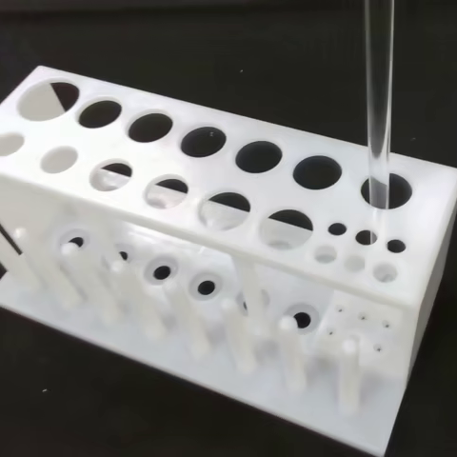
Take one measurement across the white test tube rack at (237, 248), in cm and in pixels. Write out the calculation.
Actual size ≈ 13.2 cm
Edges: (174, 374), (239, 115)
Apparent size = √((239 − 174)² + (374 − 115)²) = 267 px
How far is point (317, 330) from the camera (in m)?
0.289
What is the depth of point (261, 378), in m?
0.285
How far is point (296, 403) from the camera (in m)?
0.276
